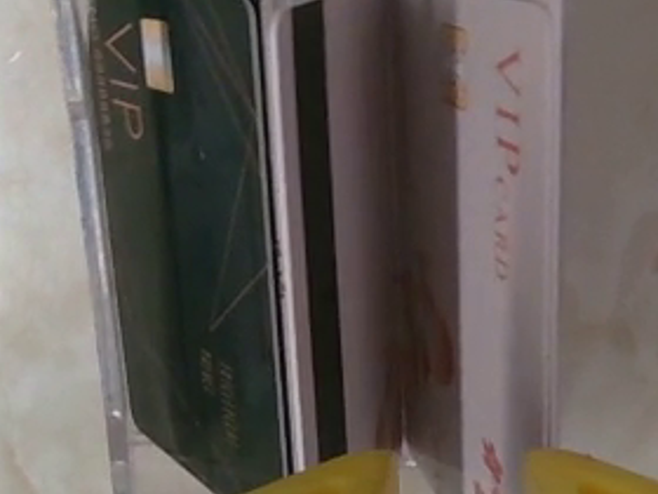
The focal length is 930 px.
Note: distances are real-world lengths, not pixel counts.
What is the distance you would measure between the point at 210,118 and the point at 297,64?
0.064 ft

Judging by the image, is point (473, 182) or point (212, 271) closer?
point (473, 182)

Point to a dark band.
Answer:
(320, 210)

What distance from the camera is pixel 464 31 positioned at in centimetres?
11.7

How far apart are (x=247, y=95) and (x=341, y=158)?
16 millimetres

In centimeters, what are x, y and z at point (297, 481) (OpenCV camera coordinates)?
(-0.3, 2.1, 8.6)

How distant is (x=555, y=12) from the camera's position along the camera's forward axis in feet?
0.317

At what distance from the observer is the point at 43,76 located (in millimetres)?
177

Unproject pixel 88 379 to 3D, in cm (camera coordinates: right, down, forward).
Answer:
(-4.8, 2.6, 19.8)

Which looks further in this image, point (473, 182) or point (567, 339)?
point (567, 339)

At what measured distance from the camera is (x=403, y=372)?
0.531 ft

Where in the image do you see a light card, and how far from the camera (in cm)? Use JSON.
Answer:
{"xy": [492, 184], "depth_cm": 11.7}

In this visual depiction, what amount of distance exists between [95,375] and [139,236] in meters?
0.046

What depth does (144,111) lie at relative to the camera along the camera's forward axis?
0.496 ft

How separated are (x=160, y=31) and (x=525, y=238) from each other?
65 mm

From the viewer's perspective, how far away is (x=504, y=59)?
10.8 cm

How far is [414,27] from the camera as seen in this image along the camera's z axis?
0.437 feet

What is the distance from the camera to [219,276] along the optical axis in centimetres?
14.5

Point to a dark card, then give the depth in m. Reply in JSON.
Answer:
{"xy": [186, 255], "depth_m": 0.152}

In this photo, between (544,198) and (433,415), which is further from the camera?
(433,415)
